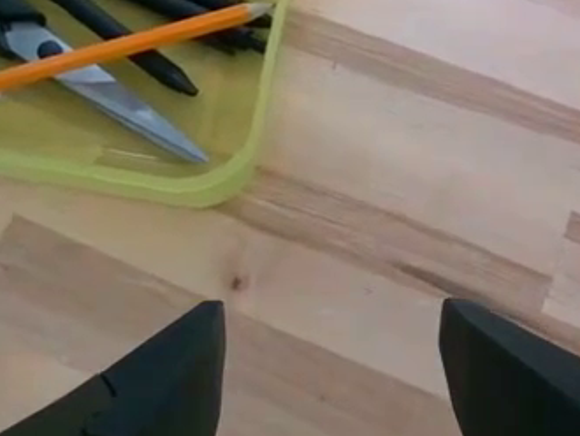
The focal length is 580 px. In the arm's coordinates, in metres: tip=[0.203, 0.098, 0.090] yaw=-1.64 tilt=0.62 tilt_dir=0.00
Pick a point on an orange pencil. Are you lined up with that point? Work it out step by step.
Orange pencil: pixel (48, 64)
Spot straight below the gripper: (336, 360)
Offset right in the image ~ -0.113 m
Offset up in the image ~ 0.114 m
Image right, in the arm's axes = (cos(yaw), sin(yaw)) = (cos(-1.64), sin(-1.64)) = (-0.069, -0.998)
Image up, in the arm's axes = (-sin(yaw), cos(yaw)) = (0.998, -0.069)
Move = offset right * image right + offset up * image up = -0.113 * (-0.069, -0.998) + 0.114 * (0.998, -0.069) = (0.122, 0.105) m
New position = tip + move = (0.203, 0.098) + (0.122, 0.105) = (0.325, 0.203) m
Distance to move = sqrt(0.122**2 + 0.105**2) = 0.161 m
Lined up (within 0.02 m)? 0.161 >= 0.02, so no
